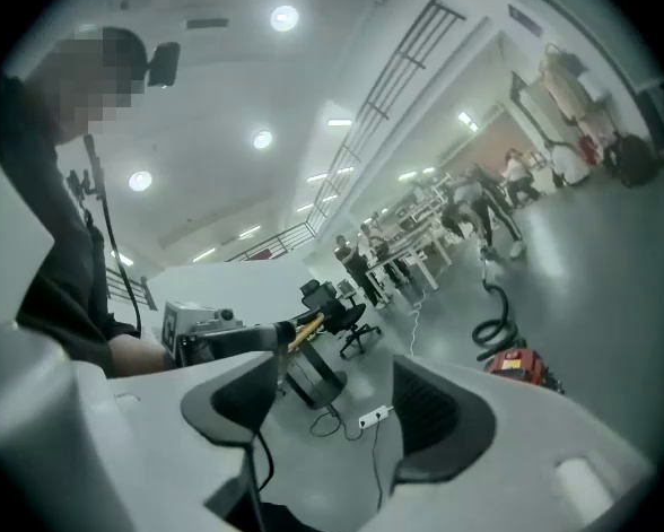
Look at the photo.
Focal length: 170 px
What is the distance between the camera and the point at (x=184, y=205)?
Approximately 14.2 feet

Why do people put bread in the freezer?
Freezing bread keeps it from going moldy, so it lasts much longer.

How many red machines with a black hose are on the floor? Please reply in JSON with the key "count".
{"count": 1}

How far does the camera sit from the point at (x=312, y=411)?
Approximately 4.6 feet

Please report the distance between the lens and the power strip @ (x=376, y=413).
Approximately 3.1 feet

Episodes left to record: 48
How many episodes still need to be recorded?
There are 48 episodes left to record.

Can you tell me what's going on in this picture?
A wide-angle view past two dark gripper fingers shows a large bright room with a person close by on the left, other people around tables in the background, and a red machine with a black hose on the floor.

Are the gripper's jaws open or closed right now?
The gripper's jaws are open, with a clear gap between them.

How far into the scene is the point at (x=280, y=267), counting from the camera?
Approximately 14.9 feet

